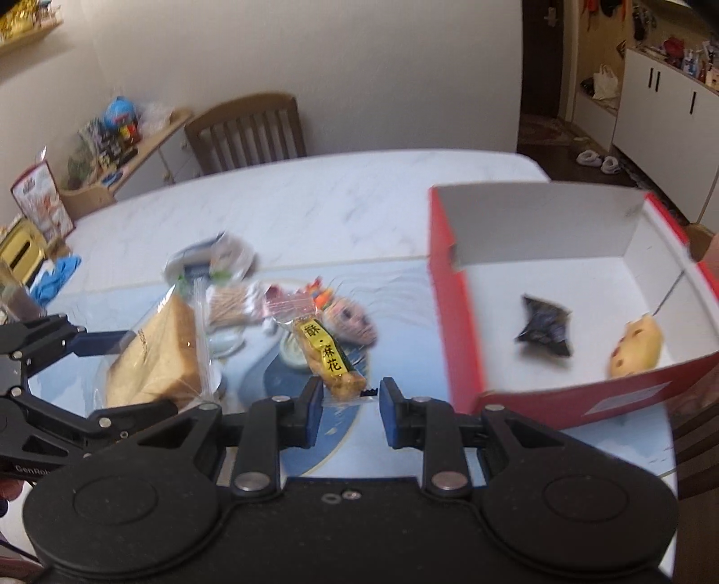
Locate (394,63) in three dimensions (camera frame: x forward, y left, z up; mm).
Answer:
(950, -147, 864)

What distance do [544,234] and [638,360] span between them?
0.577 ft

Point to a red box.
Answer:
[454,324]

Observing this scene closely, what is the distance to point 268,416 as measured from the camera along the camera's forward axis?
8.6 centimetres

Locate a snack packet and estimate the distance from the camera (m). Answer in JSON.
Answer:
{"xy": [326, 355], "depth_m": 0.149}

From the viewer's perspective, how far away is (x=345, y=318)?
305 millimetres

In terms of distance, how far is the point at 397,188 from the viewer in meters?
0.490

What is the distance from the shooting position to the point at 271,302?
33.6cm

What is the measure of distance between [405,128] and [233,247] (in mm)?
1047

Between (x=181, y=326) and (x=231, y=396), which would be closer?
(x=181, y=326)

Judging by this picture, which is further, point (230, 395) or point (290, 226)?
point (290, 226)

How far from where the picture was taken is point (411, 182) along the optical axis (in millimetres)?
498

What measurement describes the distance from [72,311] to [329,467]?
21.14 inches

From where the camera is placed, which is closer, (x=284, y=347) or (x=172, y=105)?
(x=284, y=347)

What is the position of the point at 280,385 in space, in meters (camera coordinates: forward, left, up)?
(0.311, 0.070, -0.075)

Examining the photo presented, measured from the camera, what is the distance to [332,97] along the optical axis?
1.060 meters

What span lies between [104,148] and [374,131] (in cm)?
103.7

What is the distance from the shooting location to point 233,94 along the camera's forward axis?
102.2 cm

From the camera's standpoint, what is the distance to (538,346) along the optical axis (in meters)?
0.290
